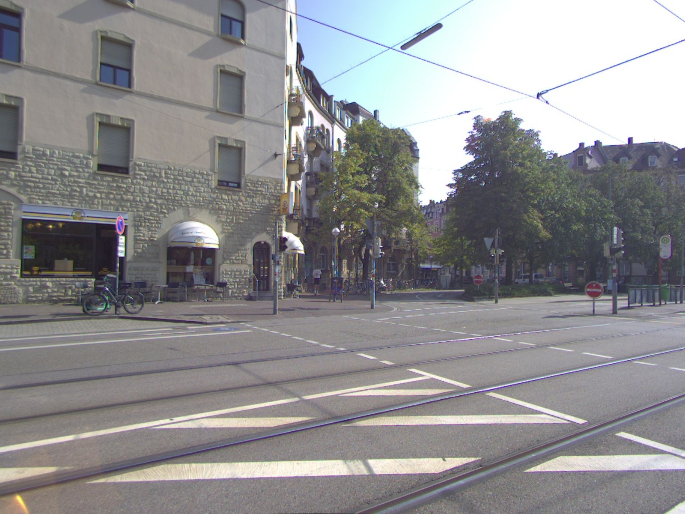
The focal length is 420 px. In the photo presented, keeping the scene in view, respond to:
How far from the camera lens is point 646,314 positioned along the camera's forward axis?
16456 mm

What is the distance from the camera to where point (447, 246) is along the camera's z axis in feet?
174

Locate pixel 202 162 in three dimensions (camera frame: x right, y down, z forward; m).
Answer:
(-6.43, -4.17, 19.06)

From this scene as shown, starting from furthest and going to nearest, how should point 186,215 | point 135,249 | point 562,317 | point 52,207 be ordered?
point 186,215 → point 135,249 → point 52,207 → point 562,317

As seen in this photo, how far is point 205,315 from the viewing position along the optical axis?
13.7 meters

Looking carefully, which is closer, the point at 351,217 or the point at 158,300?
the point at 158,300

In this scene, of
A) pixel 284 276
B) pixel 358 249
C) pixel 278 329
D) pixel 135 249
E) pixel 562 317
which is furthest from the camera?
pixel 358 249

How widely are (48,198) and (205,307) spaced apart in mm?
7304

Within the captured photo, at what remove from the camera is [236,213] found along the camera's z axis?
65.5 ft

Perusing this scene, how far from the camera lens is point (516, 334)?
409 inches

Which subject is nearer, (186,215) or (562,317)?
(562,317)

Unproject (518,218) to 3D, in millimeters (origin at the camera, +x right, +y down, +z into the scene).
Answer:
(12875, -2741, 31797)

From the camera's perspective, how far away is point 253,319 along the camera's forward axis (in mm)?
13644

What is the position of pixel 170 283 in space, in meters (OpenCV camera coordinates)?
(-7.45, 1.09, 17.84)

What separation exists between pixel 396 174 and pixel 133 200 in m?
22.8

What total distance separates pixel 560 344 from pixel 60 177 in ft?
57.3

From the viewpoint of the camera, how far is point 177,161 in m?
18.4

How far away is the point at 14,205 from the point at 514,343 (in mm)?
17065

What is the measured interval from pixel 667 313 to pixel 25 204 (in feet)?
80.4

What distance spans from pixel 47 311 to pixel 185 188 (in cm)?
771

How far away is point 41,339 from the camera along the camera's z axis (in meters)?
9.02

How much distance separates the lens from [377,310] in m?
16.7

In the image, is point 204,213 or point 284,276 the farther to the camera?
point 284,276
